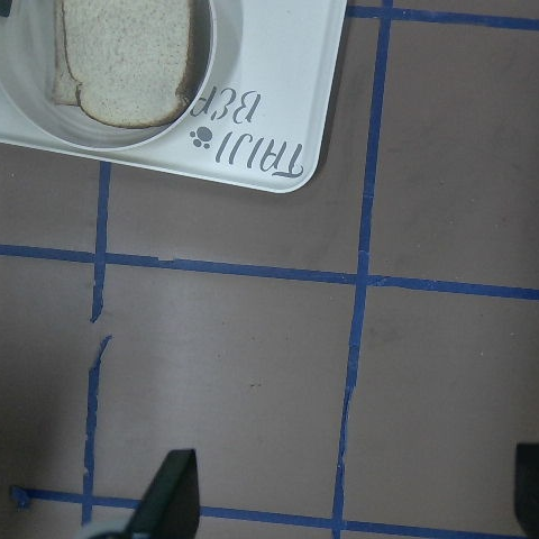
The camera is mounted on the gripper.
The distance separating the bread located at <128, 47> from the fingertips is 42.1 centimeters.
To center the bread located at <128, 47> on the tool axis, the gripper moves 17.4 centimeters left and 21.6 centimeters up.
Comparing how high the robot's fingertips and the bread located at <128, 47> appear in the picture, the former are lower.
